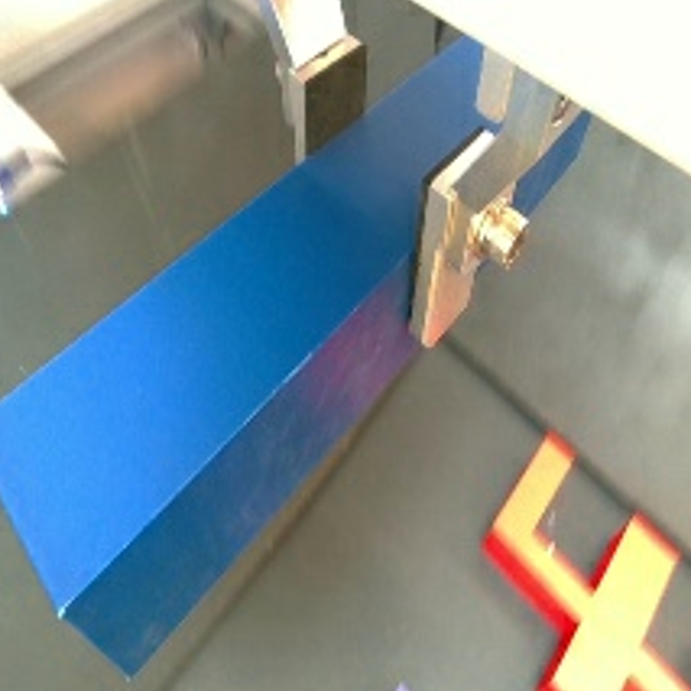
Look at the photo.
1. Which is further into the scene, the spot at (157, 66) or the spot at (147, 264)?
spot at (157, 66)
2. Okay, how far behind the spot at (364, 403) does the spot at (102, 53) sit (cm)? Digits only.
42.5
3. So which is further, the spot at (517, 634) or the spot at (296, 384)?
spot at (517, 634)
